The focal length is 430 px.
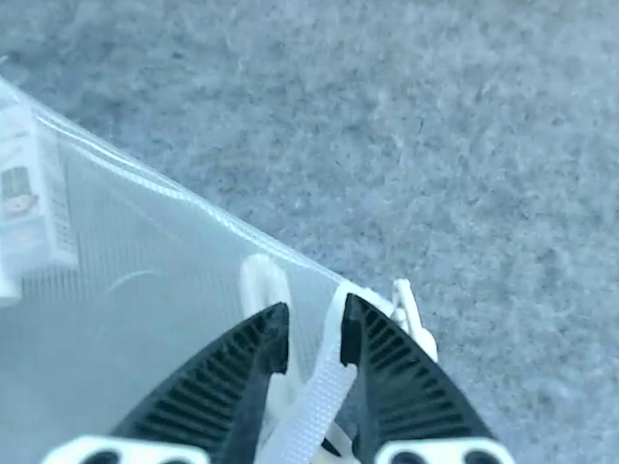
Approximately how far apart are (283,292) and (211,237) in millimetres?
31

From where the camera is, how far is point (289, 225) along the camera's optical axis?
158 mm

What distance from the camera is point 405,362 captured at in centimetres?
9.8

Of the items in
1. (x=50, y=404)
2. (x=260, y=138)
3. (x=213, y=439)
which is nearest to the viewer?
(x=213, y=439)

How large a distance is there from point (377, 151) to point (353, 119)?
0.051 feet

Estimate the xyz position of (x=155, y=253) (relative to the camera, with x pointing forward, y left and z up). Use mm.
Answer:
(144, 55, -7)

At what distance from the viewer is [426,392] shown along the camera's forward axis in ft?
0.29

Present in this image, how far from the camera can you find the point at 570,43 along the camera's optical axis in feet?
0.57

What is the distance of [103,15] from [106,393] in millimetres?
144

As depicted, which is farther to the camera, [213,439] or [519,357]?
[519,357]

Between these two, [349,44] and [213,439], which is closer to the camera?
[213,439]

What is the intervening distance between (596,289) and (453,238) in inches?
2.08

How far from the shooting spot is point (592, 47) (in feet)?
0.57

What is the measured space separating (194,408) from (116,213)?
3.37 inches

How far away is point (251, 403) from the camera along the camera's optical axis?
94mm

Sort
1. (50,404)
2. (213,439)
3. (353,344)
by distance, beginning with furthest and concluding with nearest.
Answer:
(50,404)
(353,344)
(213,439)

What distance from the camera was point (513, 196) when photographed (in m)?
0.16

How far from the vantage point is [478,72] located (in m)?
0.17

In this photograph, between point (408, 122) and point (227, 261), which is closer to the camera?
point (227, 261)

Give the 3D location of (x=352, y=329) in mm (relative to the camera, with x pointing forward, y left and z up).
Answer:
(114, -8, -25)

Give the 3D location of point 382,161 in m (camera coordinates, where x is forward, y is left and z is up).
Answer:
(0.163, -0.023, 0.026)

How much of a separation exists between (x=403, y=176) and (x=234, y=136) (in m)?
0.07

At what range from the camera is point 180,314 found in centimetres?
14.0
